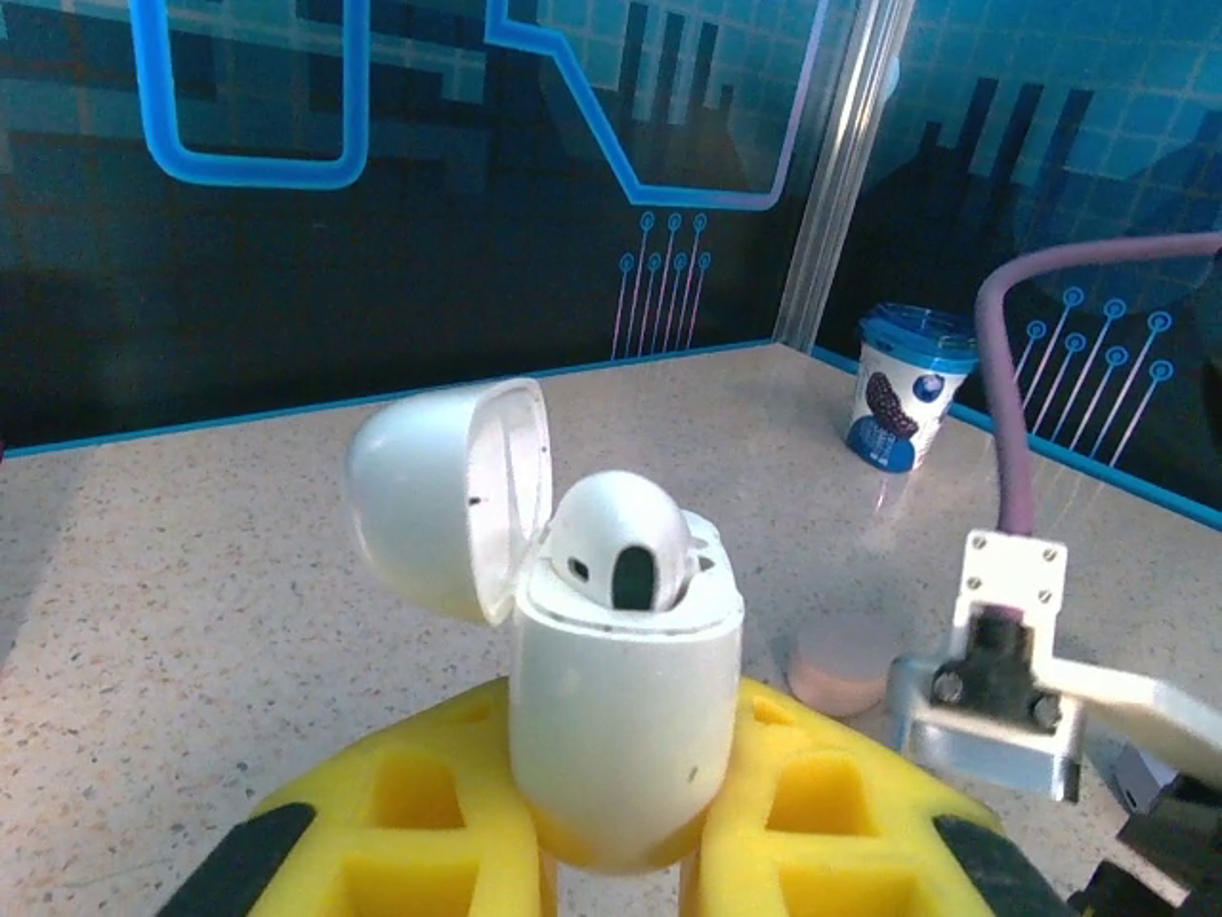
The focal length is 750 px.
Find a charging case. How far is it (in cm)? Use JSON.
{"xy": [621, 696], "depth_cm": 5.6}
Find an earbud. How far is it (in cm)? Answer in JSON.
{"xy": [617, 539], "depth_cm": 6.1}
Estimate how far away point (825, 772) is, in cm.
6.8
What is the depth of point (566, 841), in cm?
6.1
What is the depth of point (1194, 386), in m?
0.635
